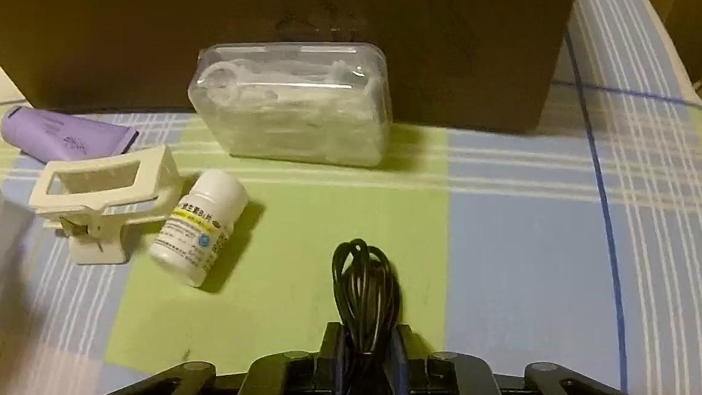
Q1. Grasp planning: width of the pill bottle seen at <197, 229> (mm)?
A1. About 26 millimeters.

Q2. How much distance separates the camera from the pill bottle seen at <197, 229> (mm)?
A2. It's about 179 millimeters away.

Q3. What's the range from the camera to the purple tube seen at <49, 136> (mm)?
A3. That's 228 millimeters.

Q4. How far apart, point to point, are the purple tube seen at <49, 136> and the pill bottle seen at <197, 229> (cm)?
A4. Just about 14.8 centimeters.

